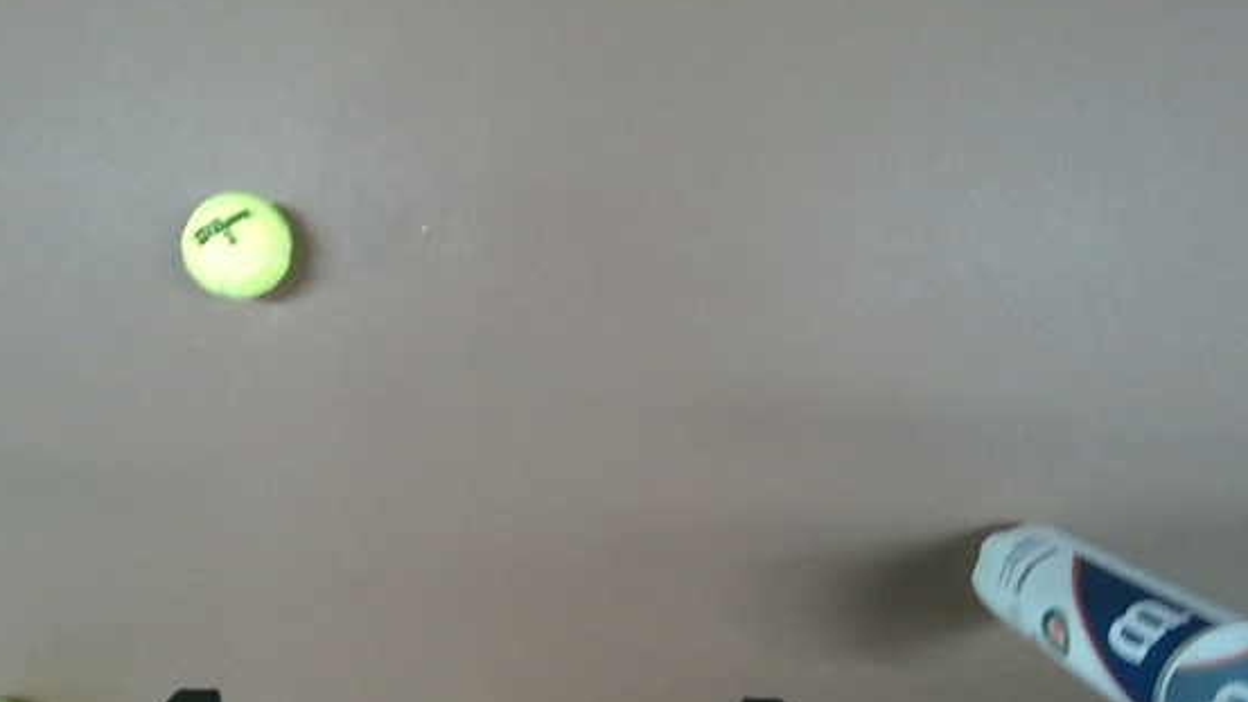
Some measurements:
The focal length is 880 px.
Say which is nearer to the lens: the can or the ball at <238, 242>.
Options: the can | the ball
the can
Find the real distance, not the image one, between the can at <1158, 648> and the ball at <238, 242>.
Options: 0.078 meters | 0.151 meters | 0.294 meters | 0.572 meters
0.572 meters
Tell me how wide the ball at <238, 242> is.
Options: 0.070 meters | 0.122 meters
0.070 meters
